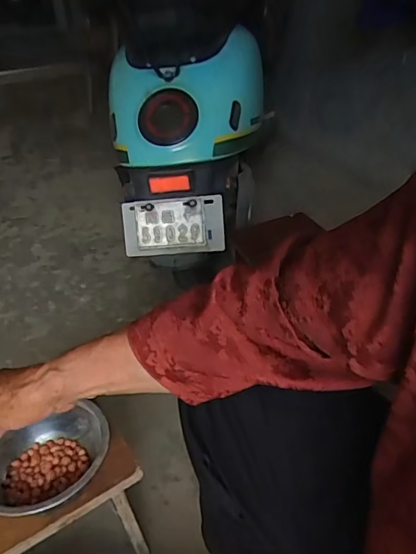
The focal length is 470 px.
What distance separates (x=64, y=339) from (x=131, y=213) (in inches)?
15.20

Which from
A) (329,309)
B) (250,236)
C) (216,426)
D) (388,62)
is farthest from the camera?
(388,62)

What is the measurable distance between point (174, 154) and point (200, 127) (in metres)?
0.076

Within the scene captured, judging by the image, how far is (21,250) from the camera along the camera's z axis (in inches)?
61.85

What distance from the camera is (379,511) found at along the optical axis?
0.301 metres

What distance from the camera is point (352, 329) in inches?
12.47

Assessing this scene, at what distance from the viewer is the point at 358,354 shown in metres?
0.314

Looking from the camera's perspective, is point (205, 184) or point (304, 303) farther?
point (205, 184)

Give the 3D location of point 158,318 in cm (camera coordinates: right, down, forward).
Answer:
(-4.4, 3.6, 41.0)

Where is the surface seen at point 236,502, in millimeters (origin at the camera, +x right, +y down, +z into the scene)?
(26, 205, 427)

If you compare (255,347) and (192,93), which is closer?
(255,347)

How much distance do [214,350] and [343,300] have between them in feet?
0.378

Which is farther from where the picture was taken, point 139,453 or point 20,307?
point 20,307

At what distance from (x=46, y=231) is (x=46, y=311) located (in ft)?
1.785

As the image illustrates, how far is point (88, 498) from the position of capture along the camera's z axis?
56.6cm

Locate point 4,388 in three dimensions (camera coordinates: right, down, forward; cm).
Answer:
(-18.5, 10.2, 42.4)

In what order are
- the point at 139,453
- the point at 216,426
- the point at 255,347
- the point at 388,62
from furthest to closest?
the point at 388,62 > the point at 139,453 > the point at 216,426 > the point at 255,347

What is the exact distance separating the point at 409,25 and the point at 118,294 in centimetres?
106.0

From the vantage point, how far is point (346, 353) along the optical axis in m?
0.326

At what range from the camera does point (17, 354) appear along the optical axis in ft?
3.701

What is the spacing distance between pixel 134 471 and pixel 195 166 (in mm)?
619

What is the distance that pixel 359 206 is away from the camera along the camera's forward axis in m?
2.061

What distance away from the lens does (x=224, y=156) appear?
101.1 centimetres
